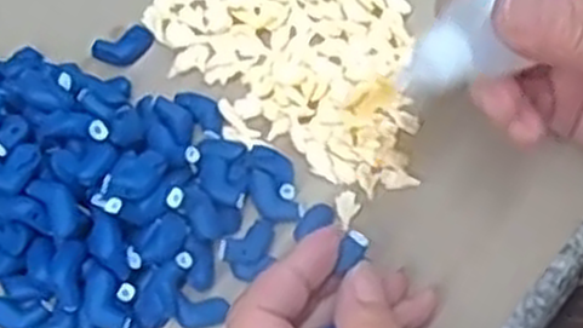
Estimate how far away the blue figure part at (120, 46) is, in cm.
35.2
